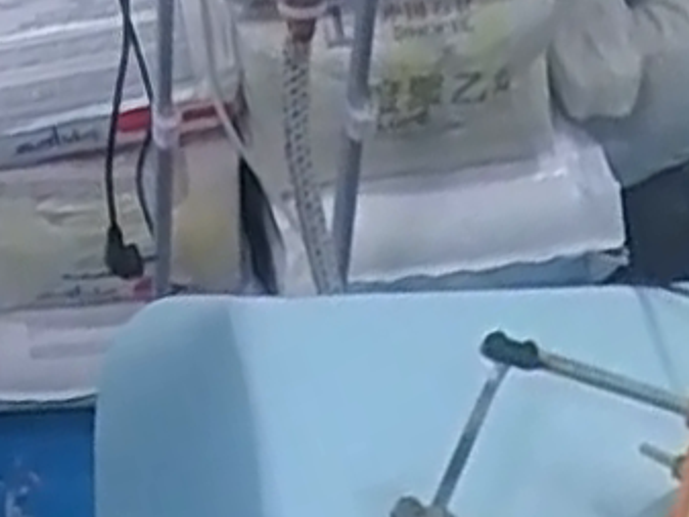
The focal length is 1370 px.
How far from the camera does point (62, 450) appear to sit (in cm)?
167.7

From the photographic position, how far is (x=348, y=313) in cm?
77.8

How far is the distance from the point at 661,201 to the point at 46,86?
80.3 cm

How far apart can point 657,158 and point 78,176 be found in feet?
2.326

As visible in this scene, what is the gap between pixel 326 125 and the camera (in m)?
1.455

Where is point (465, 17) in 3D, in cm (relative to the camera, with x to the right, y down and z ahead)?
(12.7, -25.8, 149.9)

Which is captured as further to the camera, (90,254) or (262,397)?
(90,254)

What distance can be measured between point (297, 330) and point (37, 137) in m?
0.806

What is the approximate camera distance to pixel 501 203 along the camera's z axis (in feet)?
5.272

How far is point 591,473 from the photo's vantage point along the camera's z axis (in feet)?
2.210

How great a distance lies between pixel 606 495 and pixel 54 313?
110.2cm

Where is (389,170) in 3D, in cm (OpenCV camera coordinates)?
(4.8, -9.7, 153.5)

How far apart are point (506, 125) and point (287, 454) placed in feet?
2.855

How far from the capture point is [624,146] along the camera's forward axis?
1.731m

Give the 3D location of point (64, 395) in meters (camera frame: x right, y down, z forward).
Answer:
(-0.350, 0.173, 1.701)

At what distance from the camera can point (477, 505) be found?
687 mm

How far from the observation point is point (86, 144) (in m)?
1.519

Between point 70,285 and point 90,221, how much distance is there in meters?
0.090

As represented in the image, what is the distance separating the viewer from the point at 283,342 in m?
0.778

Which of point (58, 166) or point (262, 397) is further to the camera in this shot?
point (58, 166)
